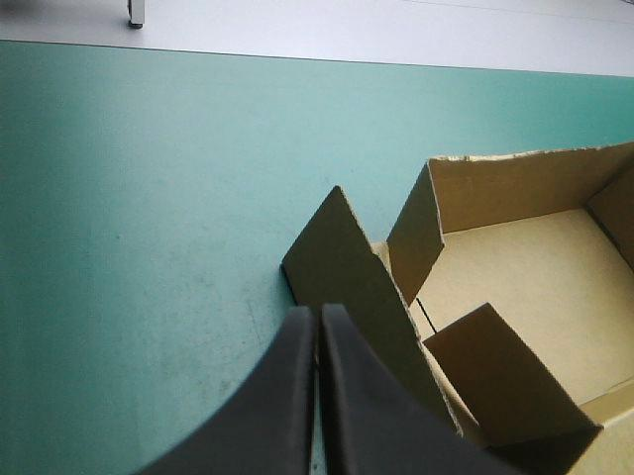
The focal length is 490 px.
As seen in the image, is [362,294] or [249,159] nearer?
[362,294]

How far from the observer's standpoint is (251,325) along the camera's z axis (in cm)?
37.5

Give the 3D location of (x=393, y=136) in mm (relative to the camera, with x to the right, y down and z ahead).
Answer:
(92, -88, 560)

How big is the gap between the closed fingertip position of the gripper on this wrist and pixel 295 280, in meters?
0.267

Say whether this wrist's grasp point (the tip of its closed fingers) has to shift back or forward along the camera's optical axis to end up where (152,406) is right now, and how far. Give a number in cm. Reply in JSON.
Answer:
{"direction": "forward", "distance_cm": 20.2}

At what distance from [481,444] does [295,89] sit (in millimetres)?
401

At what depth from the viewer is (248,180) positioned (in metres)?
0.463

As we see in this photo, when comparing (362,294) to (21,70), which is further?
(21,70)

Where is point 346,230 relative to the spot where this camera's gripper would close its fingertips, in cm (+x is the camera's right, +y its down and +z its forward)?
(2.0, -2.0, 20.2)

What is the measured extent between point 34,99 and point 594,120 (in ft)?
2.290

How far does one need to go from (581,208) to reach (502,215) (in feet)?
0.444

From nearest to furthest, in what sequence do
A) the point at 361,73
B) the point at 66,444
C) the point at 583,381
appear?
the point at 66,444 < the point at 583,381 < the point at 361,73

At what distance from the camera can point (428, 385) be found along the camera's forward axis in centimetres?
25.8

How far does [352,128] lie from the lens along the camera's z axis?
0.550 meters

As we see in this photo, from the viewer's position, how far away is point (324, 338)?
0.100 meters

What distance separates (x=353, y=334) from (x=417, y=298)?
13.20 inches

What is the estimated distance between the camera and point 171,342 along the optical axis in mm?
351

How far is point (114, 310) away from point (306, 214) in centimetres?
18.3

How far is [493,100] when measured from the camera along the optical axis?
2.172ft

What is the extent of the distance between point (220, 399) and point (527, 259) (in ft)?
1.059

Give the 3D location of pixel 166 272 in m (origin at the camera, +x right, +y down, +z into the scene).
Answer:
(-0.114, 0.047, 0.383)

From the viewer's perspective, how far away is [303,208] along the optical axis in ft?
1.505

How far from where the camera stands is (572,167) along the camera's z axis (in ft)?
1.492

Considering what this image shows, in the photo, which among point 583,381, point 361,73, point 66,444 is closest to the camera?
point 66,444

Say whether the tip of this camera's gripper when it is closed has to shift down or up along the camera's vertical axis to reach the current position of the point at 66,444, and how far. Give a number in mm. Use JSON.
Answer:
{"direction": "down", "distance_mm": 108}

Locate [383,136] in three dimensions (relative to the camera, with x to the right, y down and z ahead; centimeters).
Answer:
(8.0, -8.8, 55.5)

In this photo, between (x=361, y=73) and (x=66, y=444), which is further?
(x=361, y=73)
